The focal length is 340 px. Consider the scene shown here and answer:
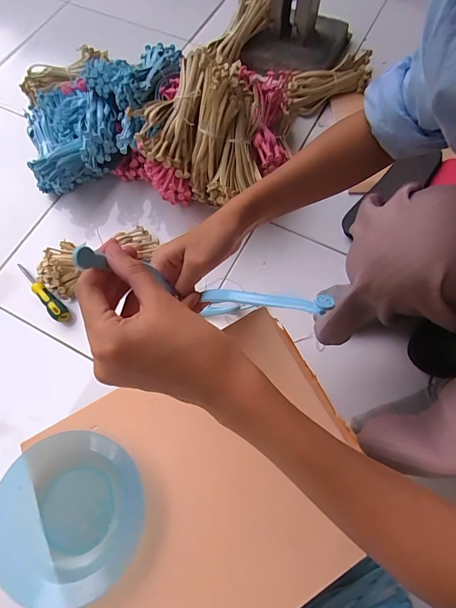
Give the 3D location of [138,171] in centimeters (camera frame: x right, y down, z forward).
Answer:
(-17.9, -26.4, 68.6)

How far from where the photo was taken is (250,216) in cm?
32.8

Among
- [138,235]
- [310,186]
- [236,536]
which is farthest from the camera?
[138,235]

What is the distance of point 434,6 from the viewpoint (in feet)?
0.67

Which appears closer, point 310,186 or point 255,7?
point 310,186

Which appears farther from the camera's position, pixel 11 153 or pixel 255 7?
pixel 11 153

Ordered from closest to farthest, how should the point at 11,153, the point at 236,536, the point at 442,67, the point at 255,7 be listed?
the point at 442,67
the point at 236,536
the point at 255,7
the point at 11,153

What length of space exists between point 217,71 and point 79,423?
52.6 centimetres

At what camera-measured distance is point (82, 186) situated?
2.334 ft

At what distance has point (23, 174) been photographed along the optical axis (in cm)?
110.0

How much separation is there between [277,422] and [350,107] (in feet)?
2.56

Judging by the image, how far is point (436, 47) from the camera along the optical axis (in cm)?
21.0

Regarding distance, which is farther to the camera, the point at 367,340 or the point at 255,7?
the point at 255,7

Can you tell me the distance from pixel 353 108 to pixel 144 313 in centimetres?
77.0

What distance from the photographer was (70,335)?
0.63m

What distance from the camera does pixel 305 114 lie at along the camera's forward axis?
760 millimetres

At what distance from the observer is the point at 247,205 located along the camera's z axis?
0.32 m

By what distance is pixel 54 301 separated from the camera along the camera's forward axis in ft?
2.02

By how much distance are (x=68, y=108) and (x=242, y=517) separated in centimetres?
73.1

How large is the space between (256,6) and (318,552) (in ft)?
3.11

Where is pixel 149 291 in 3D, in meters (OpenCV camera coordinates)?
(-0.047, -0.008, 0.206)

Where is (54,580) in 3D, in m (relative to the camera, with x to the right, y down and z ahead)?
(-0.142, 0.227, 0.282)

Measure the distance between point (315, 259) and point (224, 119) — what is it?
0.972ft
